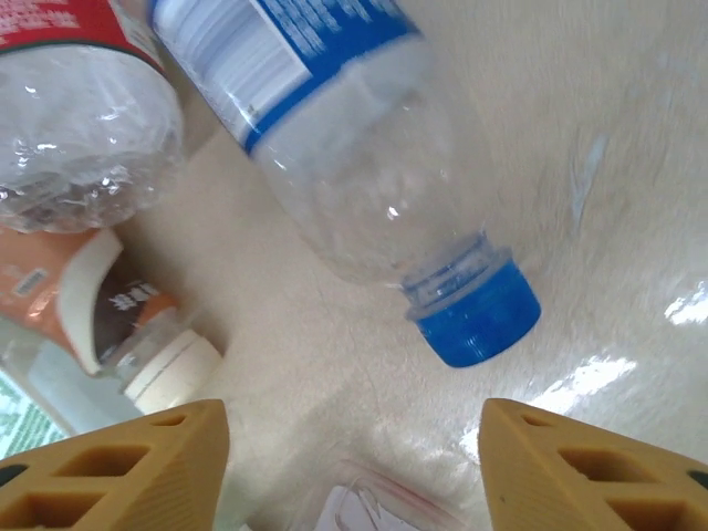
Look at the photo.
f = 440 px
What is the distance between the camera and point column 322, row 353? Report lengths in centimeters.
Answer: The camera is 15.9 cm from point column 322, row 353.
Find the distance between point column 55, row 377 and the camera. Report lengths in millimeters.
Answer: 154 mm.
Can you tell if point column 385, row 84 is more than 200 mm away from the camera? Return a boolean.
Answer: false
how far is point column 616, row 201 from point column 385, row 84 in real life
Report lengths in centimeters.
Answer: 7.9 cm or so.
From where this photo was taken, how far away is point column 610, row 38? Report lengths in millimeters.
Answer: It's 117 mm away.
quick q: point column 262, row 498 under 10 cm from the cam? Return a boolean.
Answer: false
